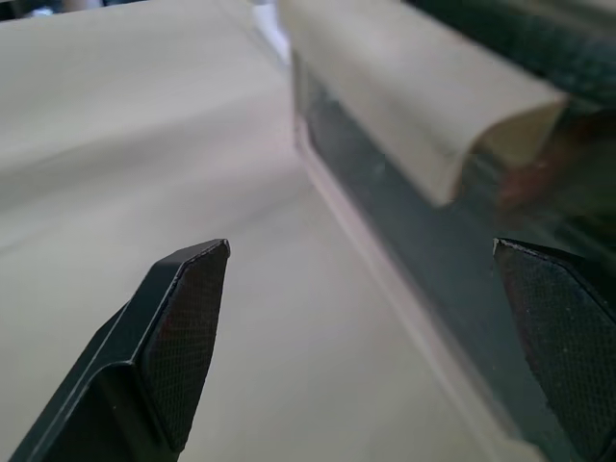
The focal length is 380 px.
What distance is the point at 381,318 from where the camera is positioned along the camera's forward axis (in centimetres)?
22.7

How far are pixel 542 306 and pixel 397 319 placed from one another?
152 mm

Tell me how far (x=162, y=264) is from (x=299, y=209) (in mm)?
222

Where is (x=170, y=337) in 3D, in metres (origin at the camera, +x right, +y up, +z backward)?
(-0.023, -0.019, -0.066)

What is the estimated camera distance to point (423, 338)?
0.713 feet

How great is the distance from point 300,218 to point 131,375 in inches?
9.29

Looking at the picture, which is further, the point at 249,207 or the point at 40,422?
the point at 249,207

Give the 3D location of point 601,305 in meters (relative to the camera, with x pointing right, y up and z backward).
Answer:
(0.050, -0.013, -0.063)

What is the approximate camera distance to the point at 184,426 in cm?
7.0

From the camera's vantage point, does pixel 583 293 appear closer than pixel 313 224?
Yes

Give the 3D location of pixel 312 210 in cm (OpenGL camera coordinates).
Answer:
(0.7, 1.6, -29.6)

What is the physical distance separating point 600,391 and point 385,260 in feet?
0.60

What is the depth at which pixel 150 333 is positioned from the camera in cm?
6.1

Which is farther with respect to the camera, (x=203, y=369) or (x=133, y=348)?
(x=203, y=369)

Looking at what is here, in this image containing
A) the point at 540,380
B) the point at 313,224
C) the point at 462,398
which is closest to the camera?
the point at 540,380

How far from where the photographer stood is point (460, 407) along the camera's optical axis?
0.19 metres

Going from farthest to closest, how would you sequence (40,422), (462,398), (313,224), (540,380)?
(313,224), (462,398), (540,380), (40,422)

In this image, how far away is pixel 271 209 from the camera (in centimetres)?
29.7

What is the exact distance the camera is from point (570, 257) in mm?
78

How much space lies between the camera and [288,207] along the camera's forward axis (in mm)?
299

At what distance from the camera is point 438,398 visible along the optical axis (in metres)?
0.19

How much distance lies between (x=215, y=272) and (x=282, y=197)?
220mm
